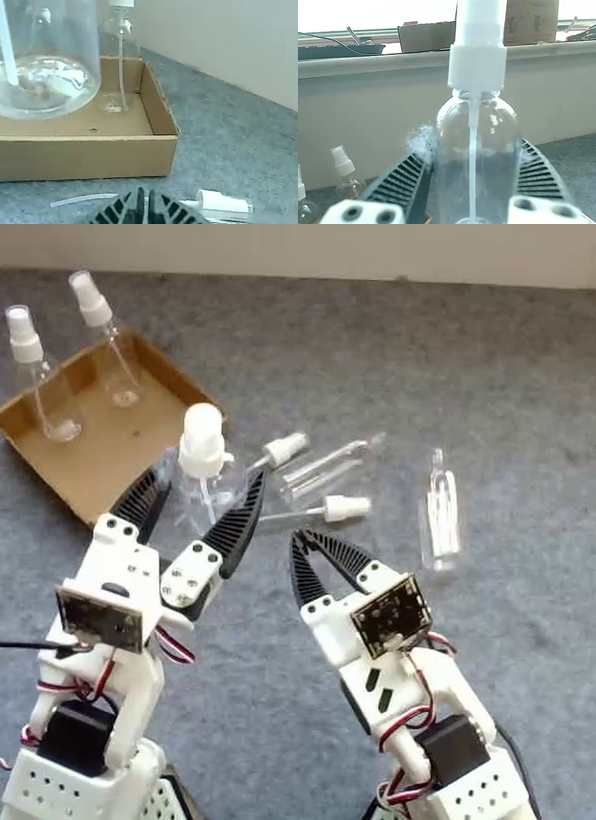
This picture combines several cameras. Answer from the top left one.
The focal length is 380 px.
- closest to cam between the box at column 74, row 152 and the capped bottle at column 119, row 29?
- The box.
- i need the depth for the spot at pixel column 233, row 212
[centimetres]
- Roughly 28.4 cm.
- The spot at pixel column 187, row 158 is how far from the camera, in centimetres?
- Roughly 34.8 cm.
